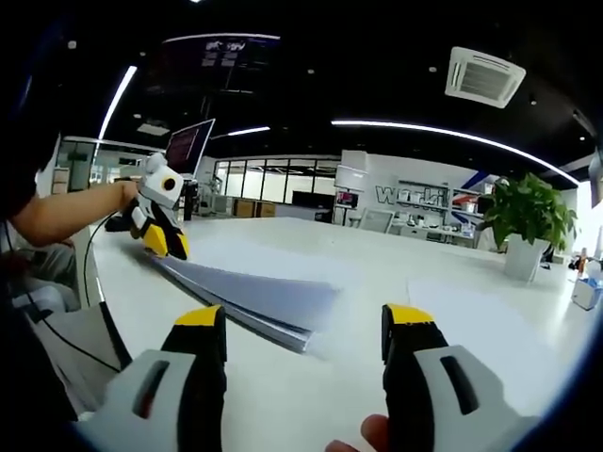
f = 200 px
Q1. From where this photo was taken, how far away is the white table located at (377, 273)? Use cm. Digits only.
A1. 35.7

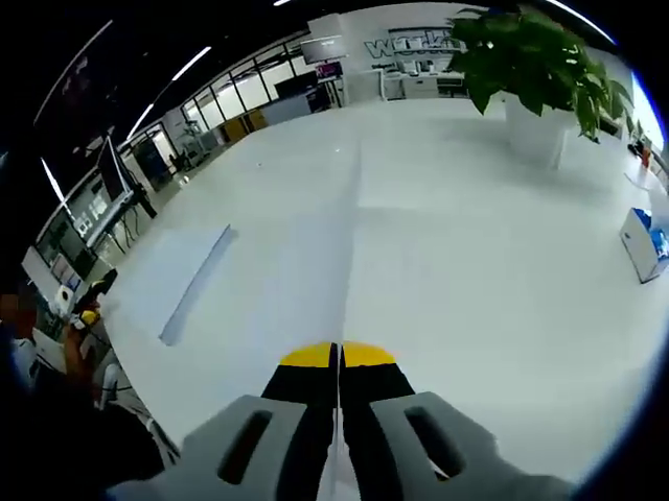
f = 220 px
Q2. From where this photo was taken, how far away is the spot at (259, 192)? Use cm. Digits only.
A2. 43.0

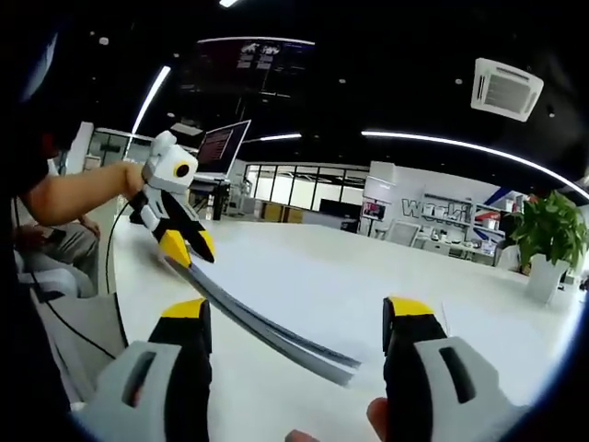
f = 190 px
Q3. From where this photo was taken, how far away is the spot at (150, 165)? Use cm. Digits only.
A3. 21.3

